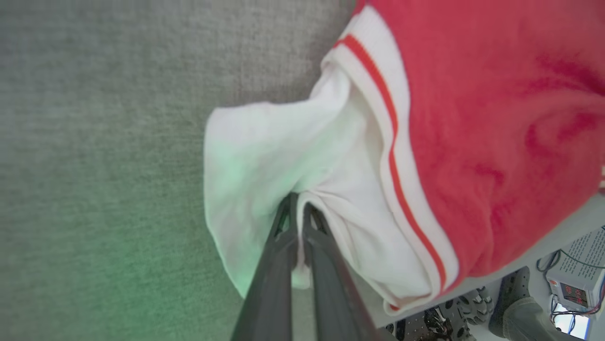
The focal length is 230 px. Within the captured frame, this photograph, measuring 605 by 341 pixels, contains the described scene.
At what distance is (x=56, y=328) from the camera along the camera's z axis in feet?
0.235

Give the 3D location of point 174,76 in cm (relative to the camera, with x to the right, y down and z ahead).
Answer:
(-3.5, -2.4, 6.3)

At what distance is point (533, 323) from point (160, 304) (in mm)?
885

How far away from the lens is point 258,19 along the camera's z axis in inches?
2.68

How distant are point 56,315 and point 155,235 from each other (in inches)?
1.74

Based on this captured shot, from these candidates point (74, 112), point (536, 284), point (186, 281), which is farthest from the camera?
point (536, 284)

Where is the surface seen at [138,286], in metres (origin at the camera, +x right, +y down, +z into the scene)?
(-0.054, 0.041, 0.075)

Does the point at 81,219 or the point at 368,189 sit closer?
the point at 81,219

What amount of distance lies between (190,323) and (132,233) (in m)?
0.043

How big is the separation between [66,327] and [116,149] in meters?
0.066

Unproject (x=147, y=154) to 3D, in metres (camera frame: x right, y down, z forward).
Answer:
(-0.044, -0.003, 0.066)

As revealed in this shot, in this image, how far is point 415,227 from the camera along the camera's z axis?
0.334 ft

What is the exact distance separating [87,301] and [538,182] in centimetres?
24.3

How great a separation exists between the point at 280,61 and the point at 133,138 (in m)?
0.050

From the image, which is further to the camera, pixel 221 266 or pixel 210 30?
pixel 221 266

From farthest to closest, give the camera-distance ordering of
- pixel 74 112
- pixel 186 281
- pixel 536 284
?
1. pixel 536 284
2. pixel 186 281
3. pixel 74 112

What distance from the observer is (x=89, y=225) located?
6.6 centimetres

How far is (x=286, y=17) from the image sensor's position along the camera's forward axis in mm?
72

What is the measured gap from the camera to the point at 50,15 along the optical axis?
0.052 m

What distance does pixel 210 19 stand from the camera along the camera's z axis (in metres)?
0.062

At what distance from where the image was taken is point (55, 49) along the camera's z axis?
54 millimetres

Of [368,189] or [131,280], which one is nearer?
[131,280]

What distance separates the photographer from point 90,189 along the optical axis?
0.064 meters
